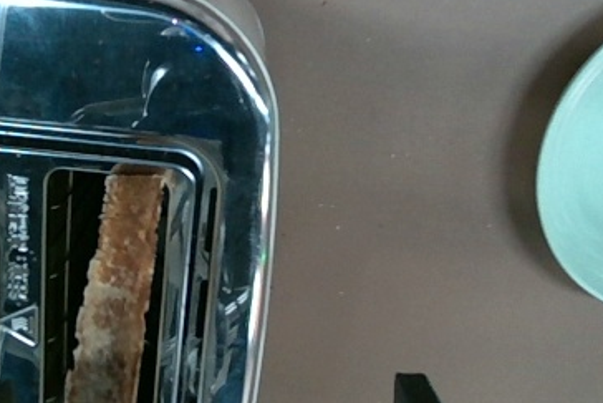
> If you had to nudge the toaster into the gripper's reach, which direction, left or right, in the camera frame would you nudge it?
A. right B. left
A. right
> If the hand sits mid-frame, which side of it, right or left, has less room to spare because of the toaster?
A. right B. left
B. left
